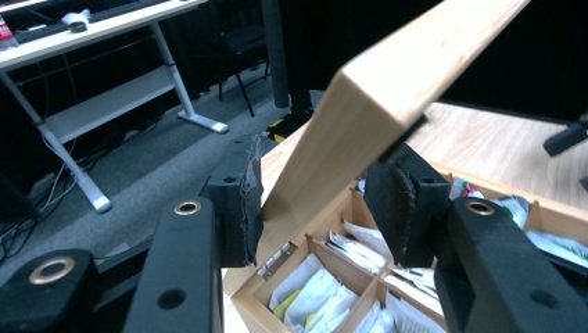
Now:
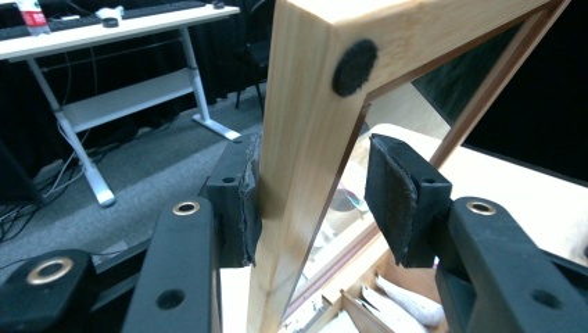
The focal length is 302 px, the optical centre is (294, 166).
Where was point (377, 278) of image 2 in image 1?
[344, 223]
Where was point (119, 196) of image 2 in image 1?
[115, 200]
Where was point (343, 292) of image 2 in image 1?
[308, 236]
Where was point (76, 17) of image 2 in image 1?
[43, 26]
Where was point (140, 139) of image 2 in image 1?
[128, 142]
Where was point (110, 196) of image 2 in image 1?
[106, 201]
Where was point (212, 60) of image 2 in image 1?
[189, 54]
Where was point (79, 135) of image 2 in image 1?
[66, 146]
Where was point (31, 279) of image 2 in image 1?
on the gripper
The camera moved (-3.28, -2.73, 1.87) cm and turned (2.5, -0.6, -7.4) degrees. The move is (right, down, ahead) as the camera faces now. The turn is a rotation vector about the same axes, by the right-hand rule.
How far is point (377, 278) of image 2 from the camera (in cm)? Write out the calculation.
In image 1: (344, 223)
Lens distortion: small
With the camera's turn undone = (344, 223) rotated by (-2.5, 0.6, 7.4) degrees = (339, 243)
Disparity in x = 339 - 377 = -38 px
Pixels from centre = 339 - 294 = 45 px
Depth = (focal length × move right - pixels from centre × move ahead) / disparity = (302 × (-3.28) - 45 × 1.87) / (-38) = (-990.56 - 84.15) / (-38) = -1074.71 / (-38) = 28.3 cm
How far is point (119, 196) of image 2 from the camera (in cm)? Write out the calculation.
In image 1: (115, 200)
Lens distortion: small
With the camera's turn undone = (115, 200) rotated by (-2.5, 0.6, 7.4) degrees = (115, 190)
Disparity in y = 190 - 196 = -6 px, too small to triangulate
Depth ≈ 150.6 cm
